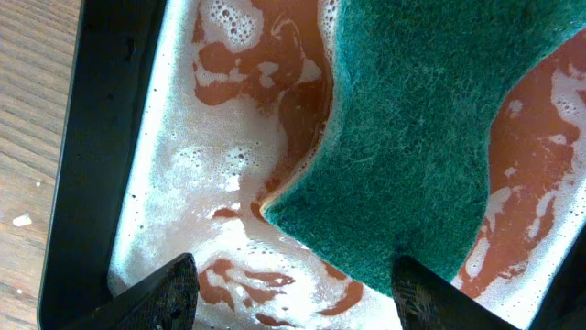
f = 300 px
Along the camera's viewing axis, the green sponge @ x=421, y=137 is 9.2 centimetres out.
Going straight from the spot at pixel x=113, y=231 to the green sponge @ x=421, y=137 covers 12.6 centimetres.
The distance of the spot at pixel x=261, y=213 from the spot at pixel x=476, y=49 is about 9.3 centimetres.
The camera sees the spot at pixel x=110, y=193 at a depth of 11.4 centimetres.
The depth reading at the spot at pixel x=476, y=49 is 8.8 centimetres.
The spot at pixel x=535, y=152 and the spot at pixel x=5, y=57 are 22.1 centimetres apart.
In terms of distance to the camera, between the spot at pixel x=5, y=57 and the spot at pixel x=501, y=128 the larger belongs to the spot at pixel x=5, y=57.
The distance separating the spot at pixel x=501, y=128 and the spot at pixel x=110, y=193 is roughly 14.8 centimetres.
